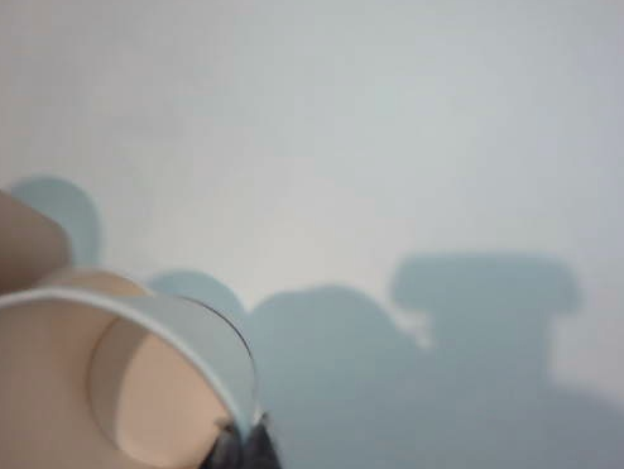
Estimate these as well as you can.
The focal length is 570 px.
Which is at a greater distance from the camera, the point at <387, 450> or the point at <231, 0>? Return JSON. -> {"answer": "point at <231, 0>"}
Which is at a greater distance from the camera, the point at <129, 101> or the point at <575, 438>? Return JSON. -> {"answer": "point at <129, 101>"}
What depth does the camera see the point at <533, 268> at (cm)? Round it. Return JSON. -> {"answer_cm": 30}
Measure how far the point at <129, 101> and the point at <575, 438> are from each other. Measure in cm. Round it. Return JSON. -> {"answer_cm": 30}
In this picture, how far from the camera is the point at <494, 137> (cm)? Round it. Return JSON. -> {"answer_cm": 31}
